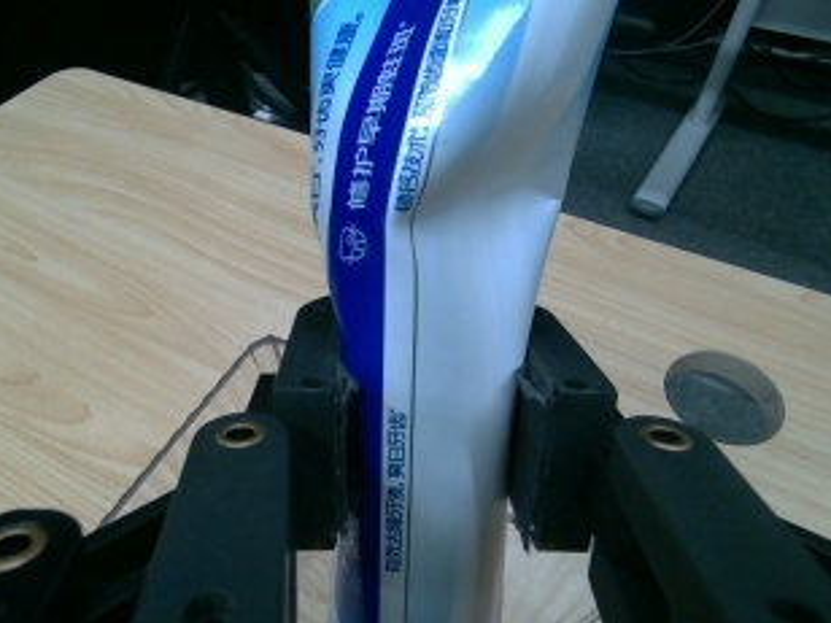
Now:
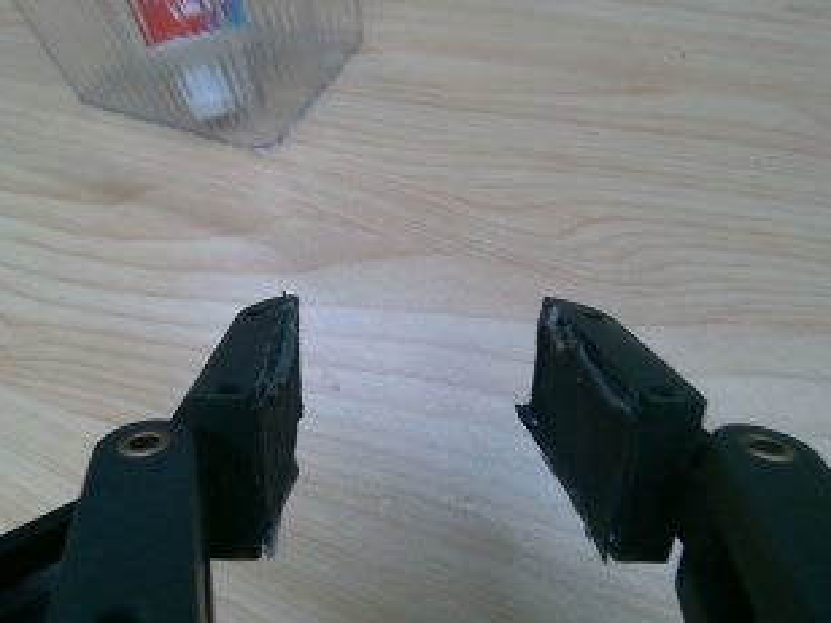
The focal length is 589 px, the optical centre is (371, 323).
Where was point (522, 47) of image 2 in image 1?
out of view
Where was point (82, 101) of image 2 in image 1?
out of view
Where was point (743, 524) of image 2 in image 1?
on the gripper
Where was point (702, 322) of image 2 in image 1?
out of view
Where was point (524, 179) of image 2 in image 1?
out of view
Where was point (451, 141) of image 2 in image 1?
out of view
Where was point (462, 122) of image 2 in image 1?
out of view
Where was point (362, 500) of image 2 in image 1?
out of view
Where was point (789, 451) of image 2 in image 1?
on the gripper
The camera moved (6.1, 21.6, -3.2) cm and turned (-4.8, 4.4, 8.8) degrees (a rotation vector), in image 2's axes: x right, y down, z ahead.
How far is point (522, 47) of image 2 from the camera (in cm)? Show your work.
In image 1: out of view, so can't triangulate
Estimated depth ≈ 23.5 cm
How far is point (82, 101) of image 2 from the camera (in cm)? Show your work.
In image 1: out of view, so can't triangulate
Estimated depth ≈ 24.2 cm
